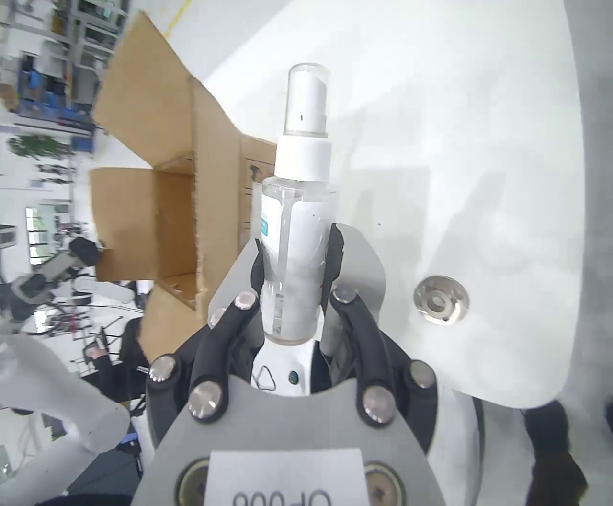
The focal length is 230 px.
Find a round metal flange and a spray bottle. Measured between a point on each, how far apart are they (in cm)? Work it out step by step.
Round metal flange: pixel (439, 297), depth: about 24.8 cm
Spray bottle: pixel (299, 199), depth: about 10.2 cm
Offset across the image: about 17.2 cm
Depth offset = 24.8 - 10.2 = 14.6 cm
Distance = sqrt(offset across the image^2 + depth offset^2) = sqrt(17.2^2 + 14.6^2) = 22.6 cm
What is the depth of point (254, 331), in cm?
8.2
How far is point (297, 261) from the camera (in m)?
0.11
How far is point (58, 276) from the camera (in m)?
0.34
